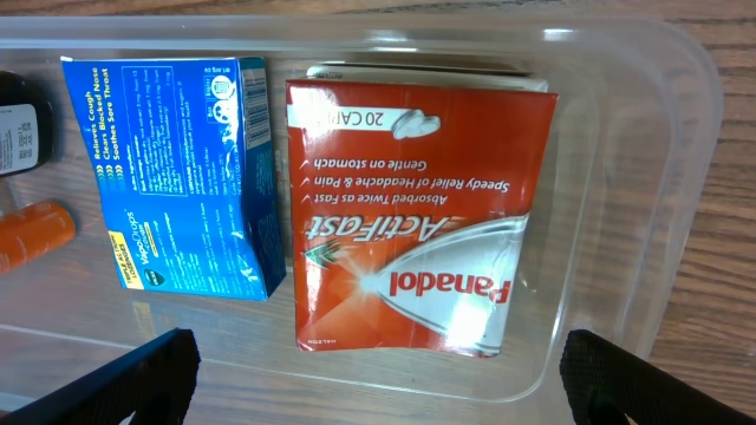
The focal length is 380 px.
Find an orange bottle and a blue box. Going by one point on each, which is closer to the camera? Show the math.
Orange bottle: at (36, 230), depth ~ 21.3 cm
Blue box: at (178, 177), depth ~ 16.8 cm
Compare the depths: 16.8 < 21.3
Closer: blue box
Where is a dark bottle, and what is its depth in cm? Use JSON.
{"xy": [24, 132], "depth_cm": 19.2}
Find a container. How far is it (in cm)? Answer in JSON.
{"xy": [667, 177], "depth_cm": 16.6}
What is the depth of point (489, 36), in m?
0.159
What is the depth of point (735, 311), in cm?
18.2
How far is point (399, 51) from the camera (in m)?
0.167
